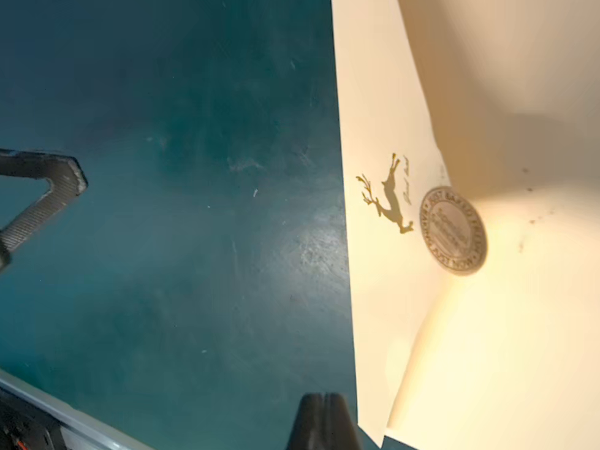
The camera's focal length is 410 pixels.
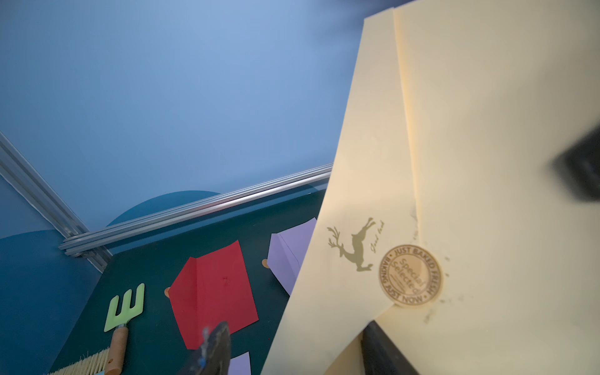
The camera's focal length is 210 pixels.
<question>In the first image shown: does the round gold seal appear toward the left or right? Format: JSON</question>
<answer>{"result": "right"}</answer>
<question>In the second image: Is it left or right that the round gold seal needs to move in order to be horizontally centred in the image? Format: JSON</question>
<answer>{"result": "left"}</answer>
